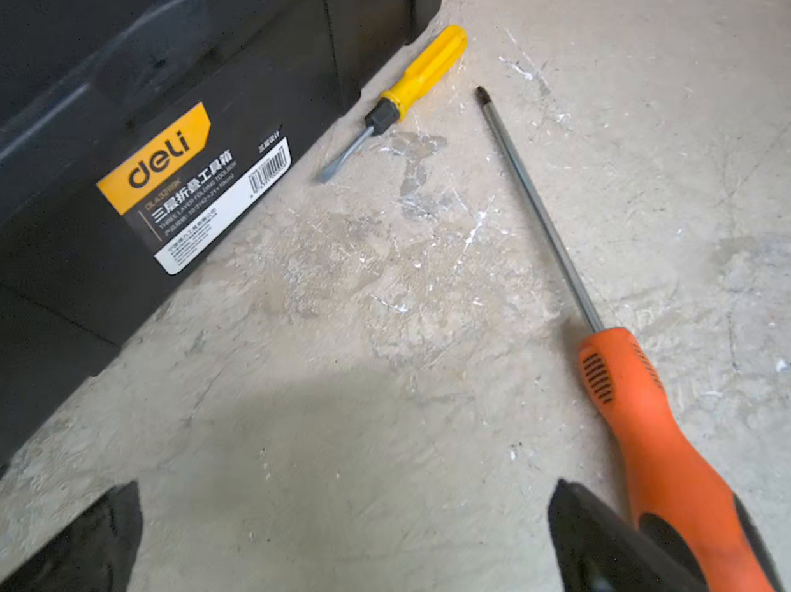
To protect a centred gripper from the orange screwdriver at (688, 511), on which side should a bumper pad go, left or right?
right
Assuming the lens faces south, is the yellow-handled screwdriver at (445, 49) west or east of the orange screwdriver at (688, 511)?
east
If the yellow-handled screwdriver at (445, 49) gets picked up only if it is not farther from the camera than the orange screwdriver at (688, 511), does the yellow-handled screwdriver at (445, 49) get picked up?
no
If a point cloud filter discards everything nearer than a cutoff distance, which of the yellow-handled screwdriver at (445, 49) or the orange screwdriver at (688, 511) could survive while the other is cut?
the yellow-handled screwdriver
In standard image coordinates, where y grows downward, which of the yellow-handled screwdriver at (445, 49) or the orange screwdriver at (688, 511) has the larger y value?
the orange screwdriver
